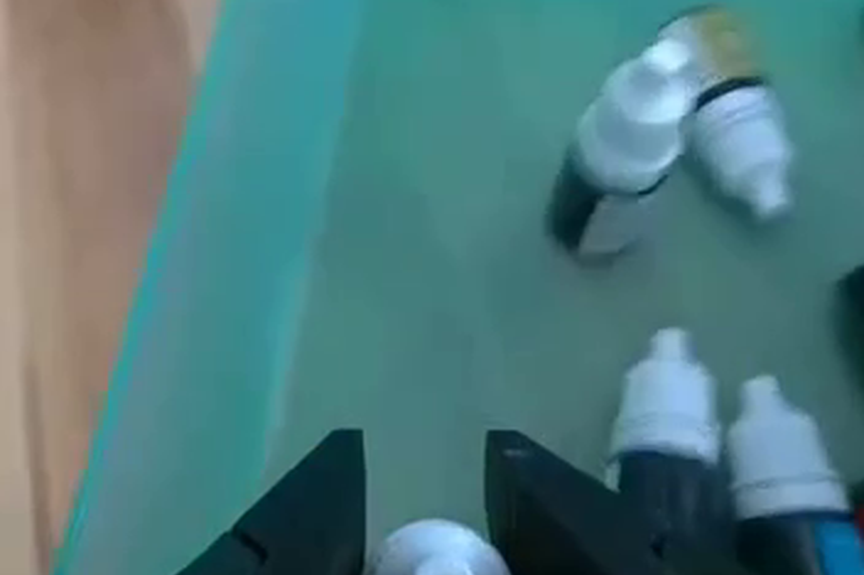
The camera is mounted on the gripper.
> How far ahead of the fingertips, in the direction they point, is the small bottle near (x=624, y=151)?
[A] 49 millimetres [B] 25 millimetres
[A]
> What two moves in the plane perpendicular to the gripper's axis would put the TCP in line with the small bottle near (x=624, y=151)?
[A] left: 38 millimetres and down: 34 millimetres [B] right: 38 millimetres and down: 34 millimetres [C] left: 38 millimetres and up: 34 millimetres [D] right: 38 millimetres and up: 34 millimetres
[D]
